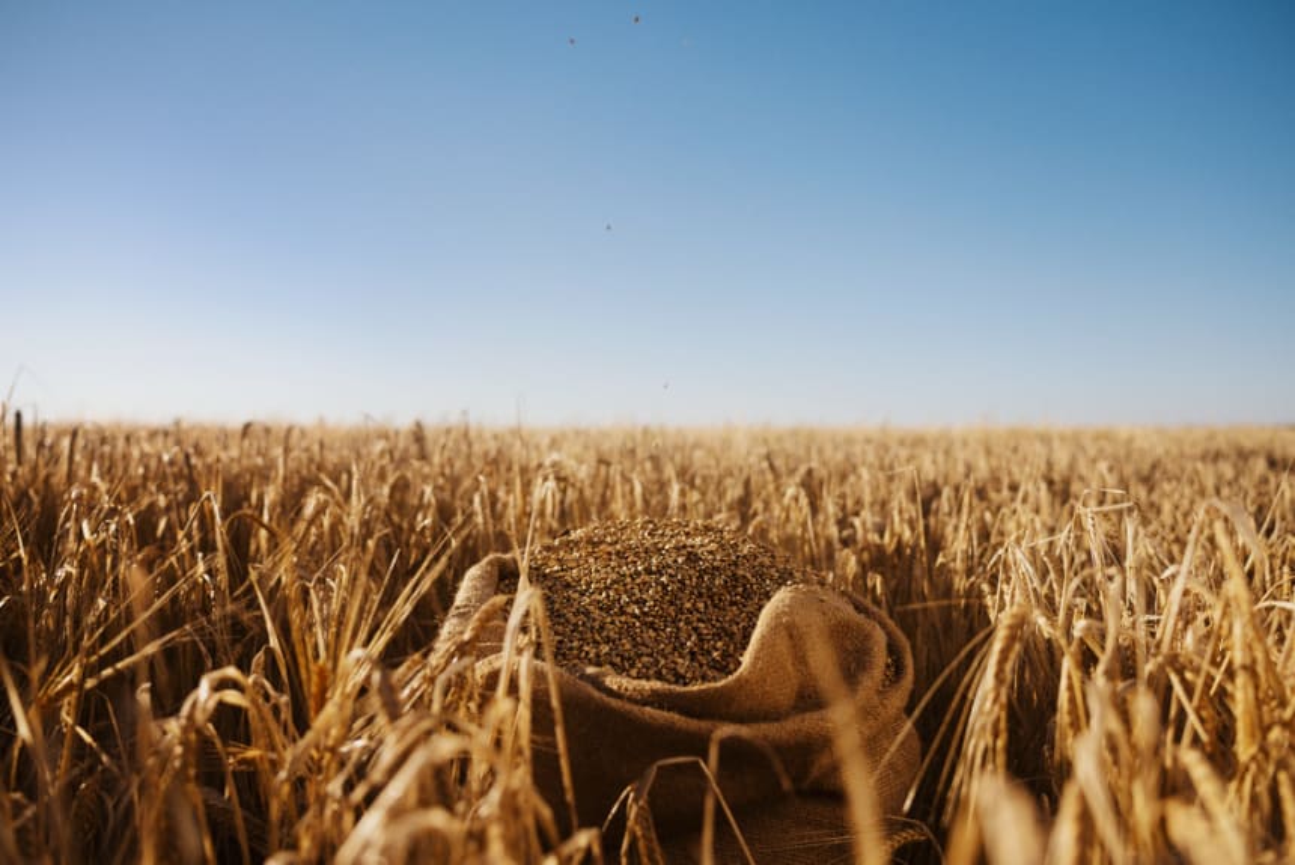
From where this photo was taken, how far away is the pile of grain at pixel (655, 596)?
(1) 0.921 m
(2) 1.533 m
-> (1) 0.921 m
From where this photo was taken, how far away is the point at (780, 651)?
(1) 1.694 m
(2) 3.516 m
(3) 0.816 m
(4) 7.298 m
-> (3) 0.816 m
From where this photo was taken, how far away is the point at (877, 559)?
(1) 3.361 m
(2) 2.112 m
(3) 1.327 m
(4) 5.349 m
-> (3) 1.327 m
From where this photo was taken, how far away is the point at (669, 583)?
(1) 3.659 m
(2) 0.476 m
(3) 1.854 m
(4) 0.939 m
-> (4) 0.939 m
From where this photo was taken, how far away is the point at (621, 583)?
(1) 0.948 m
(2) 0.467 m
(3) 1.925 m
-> (1) 0.948 m
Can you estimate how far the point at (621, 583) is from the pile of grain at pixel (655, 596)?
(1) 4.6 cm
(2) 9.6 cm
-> (1) 4.6 cm
